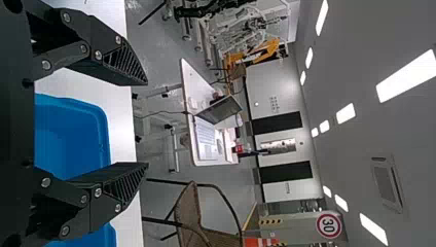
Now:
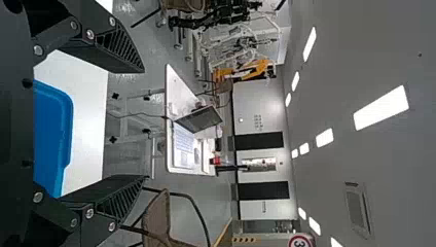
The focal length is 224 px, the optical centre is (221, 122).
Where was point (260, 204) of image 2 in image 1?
[283, 185]
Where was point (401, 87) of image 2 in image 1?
[430, 52]
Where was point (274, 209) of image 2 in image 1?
[297, 189]
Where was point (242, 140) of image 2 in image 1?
[259, 124]
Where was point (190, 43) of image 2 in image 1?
[198, 32]
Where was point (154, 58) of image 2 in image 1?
[165, 52]
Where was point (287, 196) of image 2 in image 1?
[310, 175]
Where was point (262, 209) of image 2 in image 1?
[286, 190]
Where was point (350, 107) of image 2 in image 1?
[371, 79]
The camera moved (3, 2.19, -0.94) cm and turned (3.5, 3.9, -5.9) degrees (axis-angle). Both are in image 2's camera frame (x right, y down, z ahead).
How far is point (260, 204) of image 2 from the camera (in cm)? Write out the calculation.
Match in image 1: (283, 185)
Lens distortion: small
With the camera's turn undone = (283, 185) rotated by (-3.5, -3.9, 5.9) degrees = (260, 204)
Shift in x = 260 - 260 = 0 px, too small to triangulate
Depth: about 895.3 cm
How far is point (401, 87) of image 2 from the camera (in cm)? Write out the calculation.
Match in image 1: (430, 52)
Lens distortion: small
With the camera's turn undone = (430, 52) rotated by (-3.5, -3.9, 5.9) degrees = (405, 90)
Shift in x = 405 - 401 = 4 px, too small to triangulate
Depth: about 230.1 cm
